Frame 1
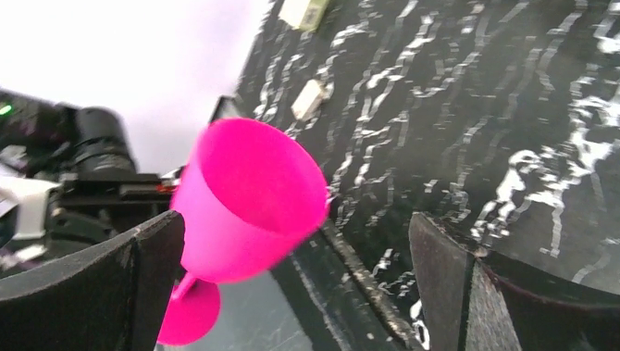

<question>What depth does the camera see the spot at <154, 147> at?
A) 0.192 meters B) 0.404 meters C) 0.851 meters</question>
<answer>C) 0.851 meters</answer>
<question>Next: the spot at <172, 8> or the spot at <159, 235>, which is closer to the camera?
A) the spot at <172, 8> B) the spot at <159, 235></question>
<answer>B) the spot at <159, 235></answer>
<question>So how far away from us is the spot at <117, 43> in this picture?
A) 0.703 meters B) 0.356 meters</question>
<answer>A) 0.703 meters</answer>
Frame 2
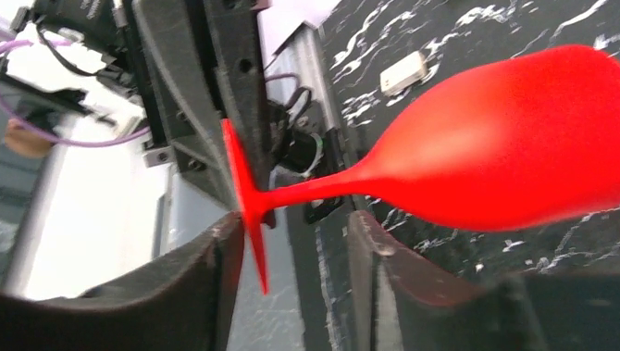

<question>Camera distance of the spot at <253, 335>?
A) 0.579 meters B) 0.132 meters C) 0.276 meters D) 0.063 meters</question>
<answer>A) 0.579 meters</answer>
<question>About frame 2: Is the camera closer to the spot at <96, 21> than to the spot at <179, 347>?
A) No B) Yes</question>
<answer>A) No</answer>
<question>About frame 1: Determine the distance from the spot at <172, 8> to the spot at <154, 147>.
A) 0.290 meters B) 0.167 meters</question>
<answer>A) 0.290 meters</answer>
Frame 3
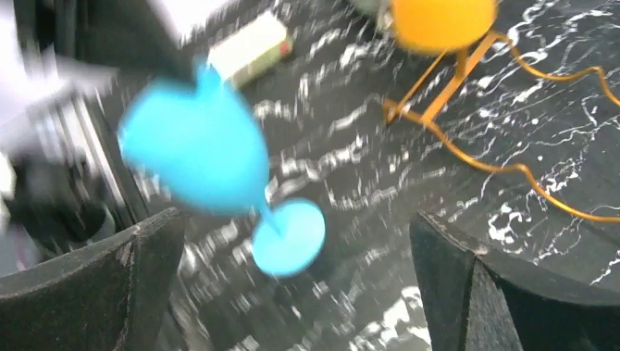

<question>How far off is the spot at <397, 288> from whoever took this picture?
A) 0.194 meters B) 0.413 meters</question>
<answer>B) 0.413 meters</answer>
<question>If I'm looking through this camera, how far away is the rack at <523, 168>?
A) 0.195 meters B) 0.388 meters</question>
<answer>B) 0.388 meters</answer>
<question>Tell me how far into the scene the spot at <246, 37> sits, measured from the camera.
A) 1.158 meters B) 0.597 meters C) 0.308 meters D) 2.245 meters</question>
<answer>B) 0.597 meters</answer>
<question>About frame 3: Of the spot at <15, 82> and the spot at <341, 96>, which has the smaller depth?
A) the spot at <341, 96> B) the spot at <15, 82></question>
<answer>A) the spot at <341, 96></answer>
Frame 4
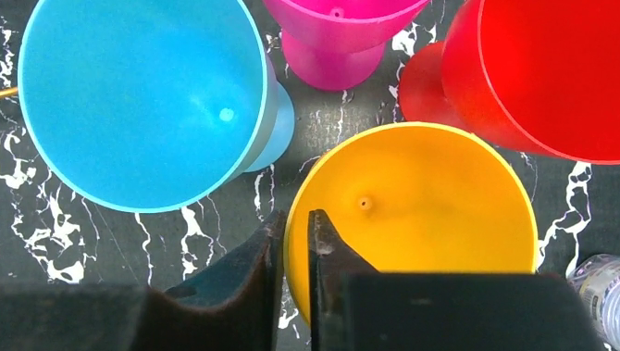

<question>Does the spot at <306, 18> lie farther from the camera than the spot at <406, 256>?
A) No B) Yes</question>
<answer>A) No</answer>
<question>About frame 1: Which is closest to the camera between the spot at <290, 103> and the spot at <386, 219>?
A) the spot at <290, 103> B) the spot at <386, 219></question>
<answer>B) the spot at <386, 219></answer>
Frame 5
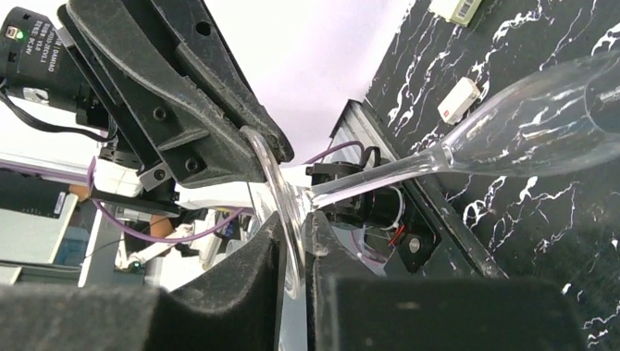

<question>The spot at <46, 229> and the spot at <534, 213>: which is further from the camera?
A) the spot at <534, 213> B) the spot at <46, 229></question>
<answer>B) the spot at <46, 229></answer>
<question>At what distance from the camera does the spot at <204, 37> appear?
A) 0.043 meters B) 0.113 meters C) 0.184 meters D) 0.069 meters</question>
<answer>C) 0.184 meters</answer>
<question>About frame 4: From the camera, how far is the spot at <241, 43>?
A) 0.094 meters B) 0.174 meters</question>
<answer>B) 0.174 meters</answer>
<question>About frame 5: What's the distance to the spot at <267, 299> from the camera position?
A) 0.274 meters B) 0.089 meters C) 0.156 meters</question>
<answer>B) 0.089 meters</answer>
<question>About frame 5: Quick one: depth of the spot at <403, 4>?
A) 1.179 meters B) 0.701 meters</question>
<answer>B) 0.701 meters</answer>
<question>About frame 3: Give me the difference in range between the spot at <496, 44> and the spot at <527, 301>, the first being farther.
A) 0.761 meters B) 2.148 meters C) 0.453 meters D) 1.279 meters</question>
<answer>C) 0.453 meters</answer>
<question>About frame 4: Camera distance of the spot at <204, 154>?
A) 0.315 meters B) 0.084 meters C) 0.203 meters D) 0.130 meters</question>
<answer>C) 0.203 meters</answer>
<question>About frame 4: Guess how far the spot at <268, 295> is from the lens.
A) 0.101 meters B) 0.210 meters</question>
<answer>A) 0.101 meters</answer>
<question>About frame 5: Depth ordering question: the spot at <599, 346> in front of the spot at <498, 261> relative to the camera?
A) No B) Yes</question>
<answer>B) Yes</answer>
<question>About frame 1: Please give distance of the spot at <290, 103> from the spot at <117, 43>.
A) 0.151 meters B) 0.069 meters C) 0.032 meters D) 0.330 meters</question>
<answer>D) 0.330 meters</answer>
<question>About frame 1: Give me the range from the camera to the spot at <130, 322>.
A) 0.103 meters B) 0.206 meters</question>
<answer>A) 0.103 meters</answer>
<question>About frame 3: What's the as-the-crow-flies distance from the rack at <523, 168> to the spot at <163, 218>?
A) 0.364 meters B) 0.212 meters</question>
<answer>A) 0.364 meters</answer>
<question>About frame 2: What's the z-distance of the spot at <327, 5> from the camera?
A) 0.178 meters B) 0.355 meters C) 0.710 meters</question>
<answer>C) 0.710 meters</answer>
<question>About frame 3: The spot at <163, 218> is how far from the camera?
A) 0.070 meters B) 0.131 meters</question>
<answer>B) 0.131 meters</answer>
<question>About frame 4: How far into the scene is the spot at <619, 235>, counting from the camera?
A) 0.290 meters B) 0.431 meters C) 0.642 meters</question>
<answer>A) 0.290 meters</answer>
